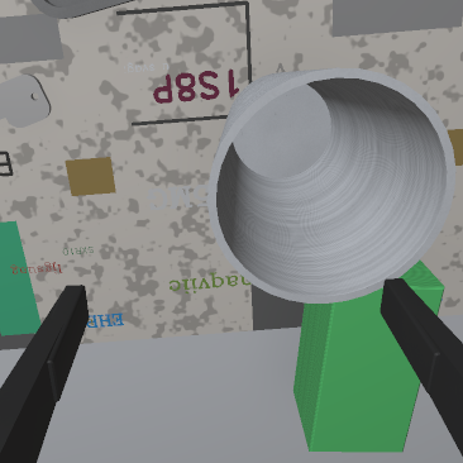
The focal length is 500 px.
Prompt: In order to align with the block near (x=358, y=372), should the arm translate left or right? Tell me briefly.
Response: With respect to the fingers, the block near (x=358, y=372) is located on the right.

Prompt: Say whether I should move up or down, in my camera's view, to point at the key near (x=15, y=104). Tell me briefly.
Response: Going by the hand-eye camera, the hand must shift toward the key near (x=15, y=104) up.

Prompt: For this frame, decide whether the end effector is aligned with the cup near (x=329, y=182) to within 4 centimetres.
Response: no

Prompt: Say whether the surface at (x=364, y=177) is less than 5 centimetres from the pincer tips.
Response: no

